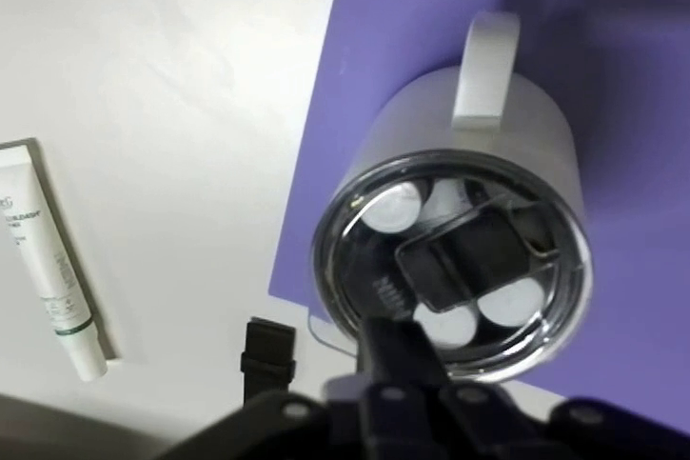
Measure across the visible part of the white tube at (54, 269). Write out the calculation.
True size ≈ 14.2 cm
Endpoints: (0, 150), (102, 374)
Apparent size = √((102 − 0)² + (374 − 150)²) = 246 px
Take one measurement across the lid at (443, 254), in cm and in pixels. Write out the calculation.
True size ≈ 8.4 cm
Endpoints: (328, 207), (584, 311)
Apparent size = √((584 − 328)² + (311 − 207)²) = 276 px
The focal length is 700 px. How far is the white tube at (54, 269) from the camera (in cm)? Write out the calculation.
Distance = focal length × true size / apparent size = 700 × 14.2 / 246 = 40.4 cm
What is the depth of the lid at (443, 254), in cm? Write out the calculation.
Distance = focal length × true size / apparent size = 700 × 8.4 / 276 = 21.3 cm
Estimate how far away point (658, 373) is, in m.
0.323
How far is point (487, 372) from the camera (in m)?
0.234
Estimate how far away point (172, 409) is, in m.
0.442
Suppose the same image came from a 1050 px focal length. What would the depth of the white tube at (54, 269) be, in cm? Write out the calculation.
Distance = focal length × true size / apparent size = 1050 × 14.2 / 246 = 60.6 cm
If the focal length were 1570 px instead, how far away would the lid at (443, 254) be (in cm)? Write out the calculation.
Distance = focal length × true size / apparent size = 1570 × 8.4 / 276 = 47.8 cm
